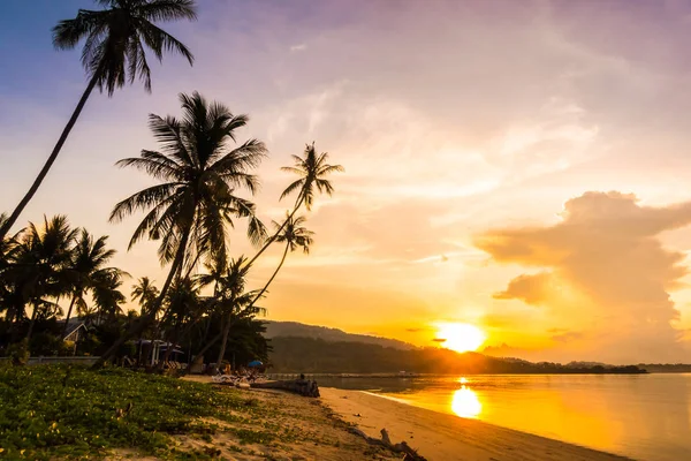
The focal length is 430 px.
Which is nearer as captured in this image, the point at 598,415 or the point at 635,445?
the point at 635,445

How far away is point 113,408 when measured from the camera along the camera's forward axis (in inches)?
365

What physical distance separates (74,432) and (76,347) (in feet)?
117

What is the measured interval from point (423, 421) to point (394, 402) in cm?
1180

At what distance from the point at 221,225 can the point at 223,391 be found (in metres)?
7.38

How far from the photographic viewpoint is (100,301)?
33656mm

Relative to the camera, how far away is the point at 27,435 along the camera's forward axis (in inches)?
269

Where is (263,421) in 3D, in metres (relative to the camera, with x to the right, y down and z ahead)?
(-2.47, 5.71, 12.80)

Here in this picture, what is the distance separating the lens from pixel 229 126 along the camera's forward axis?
19906mm

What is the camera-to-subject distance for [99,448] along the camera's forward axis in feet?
22.7

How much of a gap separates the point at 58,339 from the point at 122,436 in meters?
27.1

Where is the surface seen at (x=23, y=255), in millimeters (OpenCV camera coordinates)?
(-23005, 1770, 30531)

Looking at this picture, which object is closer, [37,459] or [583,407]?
[37,459]

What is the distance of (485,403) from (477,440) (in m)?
22.8

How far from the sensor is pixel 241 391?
74.0ft

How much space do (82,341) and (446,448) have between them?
115ft

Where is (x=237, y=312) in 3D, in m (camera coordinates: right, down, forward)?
(-10.94, 8.37, 43.41)

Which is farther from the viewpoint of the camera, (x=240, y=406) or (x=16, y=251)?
(x=16, y=251)

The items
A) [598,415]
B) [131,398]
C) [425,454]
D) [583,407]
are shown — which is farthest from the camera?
[583,407]

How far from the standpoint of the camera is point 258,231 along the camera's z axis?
2158cm

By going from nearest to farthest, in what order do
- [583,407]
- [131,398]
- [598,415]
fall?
[131,398], [598,415], [583,407]

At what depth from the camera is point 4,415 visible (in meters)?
7.43

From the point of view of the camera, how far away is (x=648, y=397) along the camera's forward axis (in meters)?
48.5
